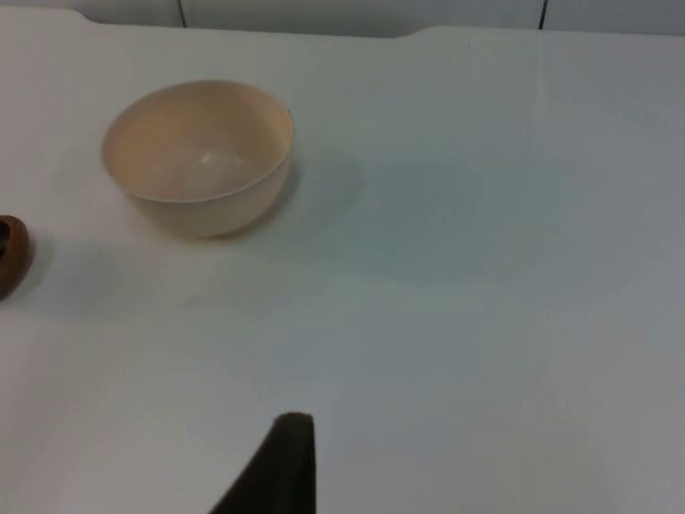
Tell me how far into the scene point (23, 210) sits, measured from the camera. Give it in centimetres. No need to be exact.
57 centimetres
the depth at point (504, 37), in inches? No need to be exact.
28 inches
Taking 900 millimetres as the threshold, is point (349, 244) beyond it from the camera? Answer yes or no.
no
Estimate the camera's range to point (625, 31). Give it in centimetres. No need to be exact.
71 centimetres
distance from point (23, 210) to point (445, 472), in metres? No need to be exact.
0.41 metres
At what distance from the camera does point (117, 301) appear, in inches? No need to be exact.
20 inches
